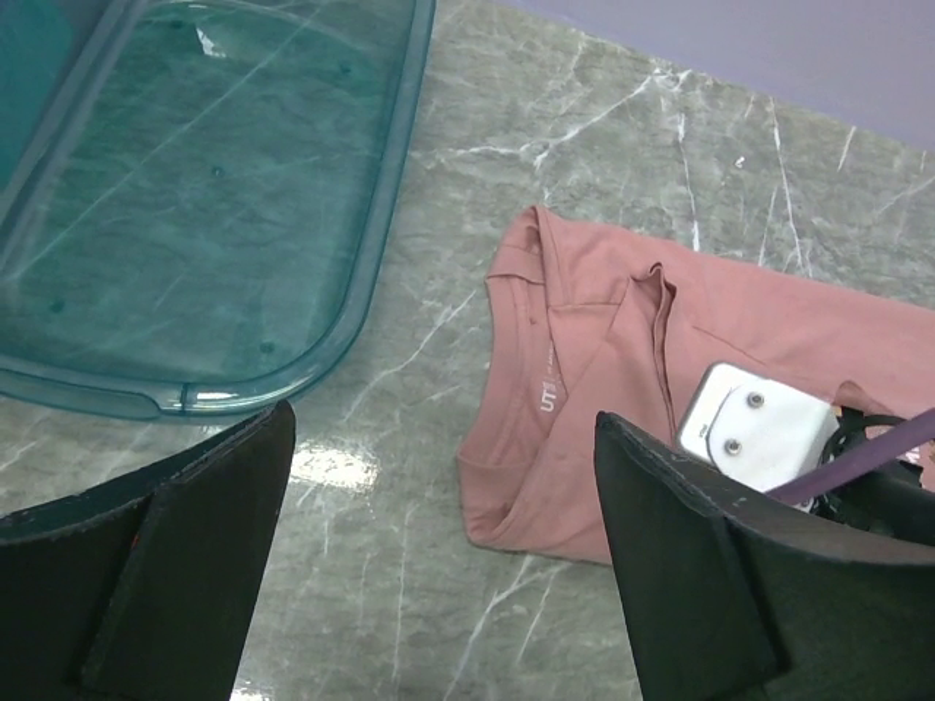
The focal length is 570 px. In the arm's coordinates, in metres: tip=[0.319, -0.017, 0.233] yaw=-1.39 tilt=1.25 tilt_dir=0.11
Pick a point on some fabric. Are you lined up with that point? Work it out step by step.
Fabric: at (615, 317)
Spot straight below the gripper: (375, 507)
Gap right in the image ~ 0.161 m
Gap up in the image ~ 0.138 m
Image right, in the arm's axes = (cos(yaw), sin(yaw)) = (cos(-1.39), sin(-1.39)) = (0.180, -0.984)
Image up, in the arm's axes = (-sin(yaw), cos(yaw)) = (0.984, 0.180)
Move = gap right * image right + gap up * image up = 0.161 * (0.180, -0.984) + 0.138 * (0.984, 0.180) = (0.165, -0.134) m
New position = tip + move = (0.319, -0.017) + (0.165, -0.134) = (0.484, -0.151) m
Distance to move = sqrt(0.165**2 + (-0.134)**2) = 0.213 m
Lined up (within 0.02 m)? 0.213 >= 0.02, so no
